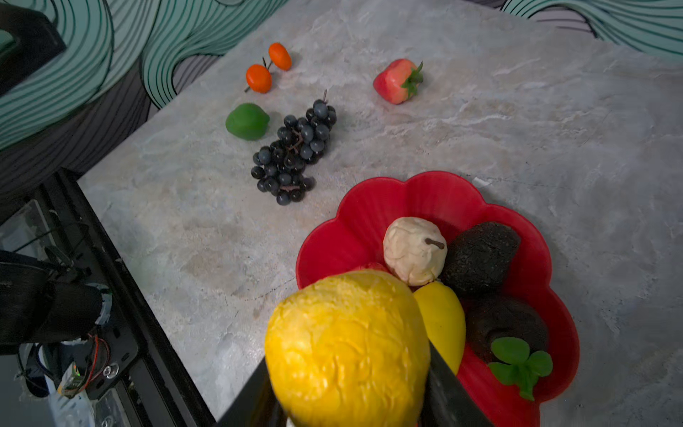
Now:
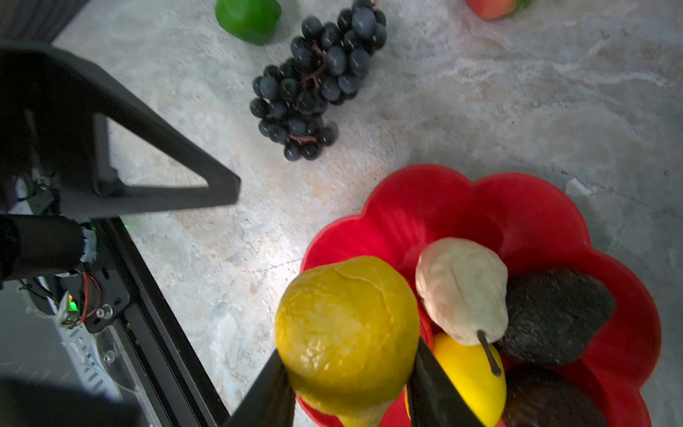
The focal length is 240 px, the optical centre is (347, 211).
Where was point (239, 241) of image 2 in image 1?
[243, 275]
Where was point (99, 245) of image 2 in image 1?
[114, 307]
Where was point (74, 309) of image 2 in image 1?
[78, 375]
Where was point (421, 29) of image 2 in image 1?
[359, 115]
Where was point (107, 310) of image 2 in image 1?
[113, 367]
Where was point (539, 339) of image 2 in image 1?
[472, 268]
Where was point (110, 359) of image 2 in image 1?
[108, 425]
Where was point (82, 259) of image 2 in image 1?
[97, 322]
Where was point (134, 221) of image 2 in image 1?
[149, 282]
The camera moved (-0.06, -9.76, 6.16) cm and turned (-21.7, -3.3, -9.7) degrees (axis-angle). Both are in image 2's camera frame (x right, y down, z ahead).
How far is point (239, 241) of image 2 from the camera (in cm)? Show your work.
Match in image 1: (243, 275)
Lens distortion: small
Corrected for the turn = (243, 275) rotated by (21.7, 3.3, 9.7) degrees = (259, 166)
Parallax in y = 166 - 241 = -75 px
Pixels from centre = 166 - 211 = -45 px
Depth = (focal length * move down - pixels from centre * move ahead) / parallax = (240 * (-9.76) - (-45) * 6.16) / (-75) = (-2342.4 - (-277.2)) / (-75) = -2065.2 / (-75) = 27.5 cm
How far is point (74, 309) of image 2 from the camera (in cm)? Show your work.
Match in image 1: (78, 375)
Lens distortion: small, but non-square pixels can throw off triangulation
Estimated depth ≈ 27.4 cm
